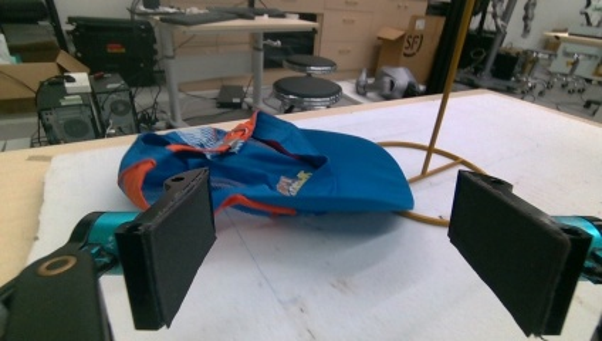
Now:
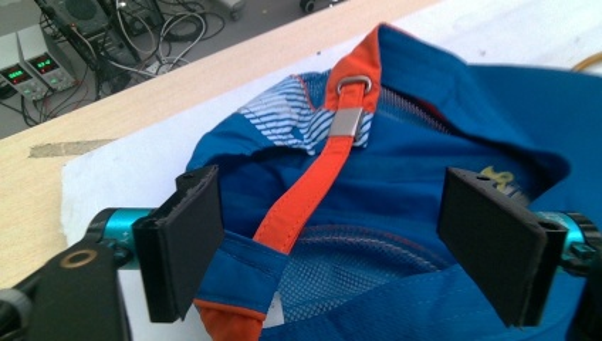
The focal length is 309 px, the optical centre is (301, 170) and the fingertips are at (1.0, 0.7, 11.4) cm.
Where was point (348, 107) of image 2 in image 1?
[233, 138]
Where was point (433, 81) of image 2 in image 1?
[279, 133]
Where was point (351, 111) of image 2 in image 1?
[233, 139]
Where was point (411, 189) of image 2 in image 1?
[254, 170]
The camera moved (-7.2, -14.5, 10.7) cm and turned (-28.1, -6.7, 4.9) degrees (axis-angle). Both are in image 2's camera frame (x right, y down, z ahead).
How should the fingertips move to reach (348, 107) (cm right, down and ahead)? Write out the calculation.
Same point in image 1: (233, 138)
Lens distortion: small
With the camera's turn undone = (233, 138) rotated by (28.1, 6.7, -4.9) degrees = (251, -30)
Disparity in y = -30 - 107 = -137 px
Pixels from centre = -30 - 170 = -200 px
Depth = (focal length * move down - pixels from centre * move ahead) / disparity = (309 * (-14.5) - (-200) * 10.7) / (-137) = (-4480.5 - (-2140)) / (-137) = -2340.5 / (-137) = 17.1 cm
Right of the camera = (x - centre x) * depth / focal length = (348 - 301) * 17.1 / 309 = 2.6 cm
Down from the camera = (y - centre y) * depth / focal length = (107 - 170) * 17.1 / 309 = -3.5 cm
From the fingertips = (right, down, depth) - fingertips = (2.6, -3.5, 17.1) - (1.0, 0.7, 11.4) = (1.6, -4.2, 5.7) cm
Between the fingers? no
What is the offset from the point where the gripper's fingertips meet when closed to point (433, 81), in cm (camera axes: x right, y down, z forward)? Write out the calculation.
Same point in image 1: (279, 133)
Lens distortion: small
With the camera's turn undone = (279, 133) rotated by (28.1, 6.7, -4.9) degrees = (304, -44)
Disparity in x = 304 - 433 = -129 px
Pixels from centre = 304 - 301 = 3 px
Depth = (focal length * move right - pixels from centre * move ahead) / disparity = (309 * (-7.2) - 3 * 10.7) / (-129) = (-2224.8 - 32.1) / (-129) = -2256.9 / (-129) = 17.5 cm
Right of the camera = (x - centre x) * depth / focal length = (433 - 301) * 17.5 / 309 = 7.5 cm
Down from the camera = (y - centre y) * depth / focal length = (81 - 170) * 17.5 / 309 = -5.0 cm
From the fingertips = (right, down, depth) - fingertips = (7.5, -5.0, 17.5) - (1.0, 0.7, 11.4) = (6.5, -5.7, 6.1) cm
Between the fingers? no
